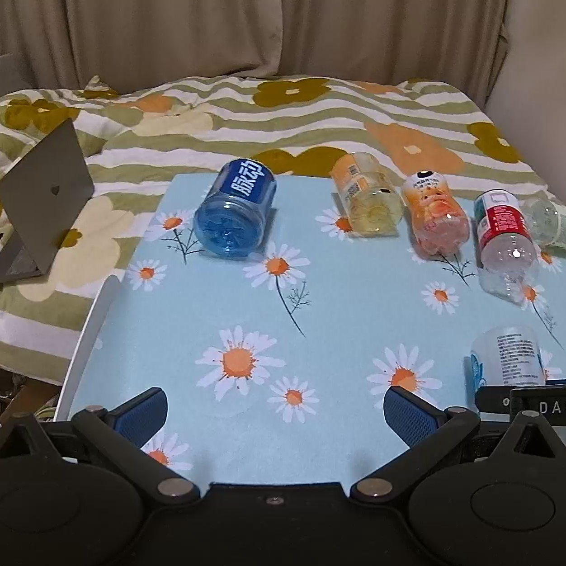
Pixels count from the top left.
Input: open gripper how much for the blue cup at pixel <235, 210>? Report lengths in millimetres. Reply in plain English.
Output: The span of the blue cup at pixel <235, 210> from edge to edge is 63 millimetres.
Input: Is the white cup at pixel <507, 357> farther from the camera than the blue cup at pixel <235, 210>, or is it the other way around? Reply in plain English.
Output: Comparing the white cup at pixel <507, 357> with the blue cup at pixel <235, 210>, the object at greater depth is the blue cup.
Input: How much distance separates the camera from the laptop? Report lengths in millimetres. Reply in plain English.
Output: From the viewpoint of this photo, the laptop is 503 millimetres away.
